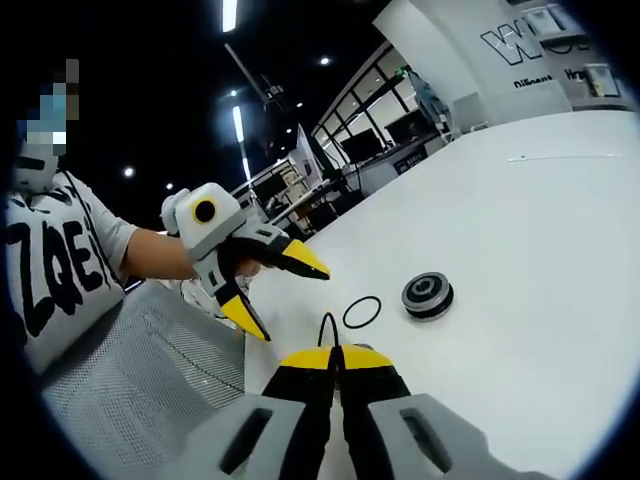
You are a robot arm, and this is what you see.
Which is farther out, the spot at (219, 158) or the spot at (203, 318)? spot at (219, 158)
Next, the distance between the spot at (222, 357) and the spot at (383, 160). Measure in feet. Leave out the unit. 7.0
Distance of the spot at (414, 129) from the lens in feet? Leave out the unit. 7.0
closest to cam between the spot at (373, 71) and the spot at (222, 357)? spot at (222, 357)
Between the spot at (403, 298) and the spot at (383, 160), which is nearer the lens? spot at (403, 298)
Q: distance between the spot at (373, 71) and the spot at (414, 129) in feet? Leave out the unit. 6.2
